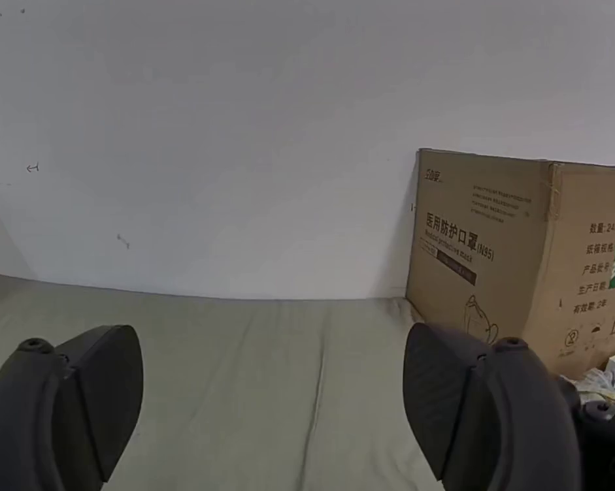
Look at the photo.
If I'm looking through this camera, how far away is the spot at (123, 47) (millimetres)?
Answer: About 913 millimetres.
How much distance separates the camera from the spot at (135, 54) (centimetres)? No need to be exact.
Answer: About 93 centimetres.
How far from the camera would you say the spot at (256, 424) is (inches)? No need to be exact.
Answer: About 25 inches.
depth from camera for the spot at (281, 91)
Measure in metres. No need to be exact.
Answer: About 1.02 metres.
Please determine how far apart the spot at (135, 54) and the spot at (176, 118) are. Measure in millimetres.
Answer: About 244 millimetres.
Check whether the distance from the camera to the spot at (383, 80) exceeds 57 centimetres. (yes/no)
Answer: Yes.
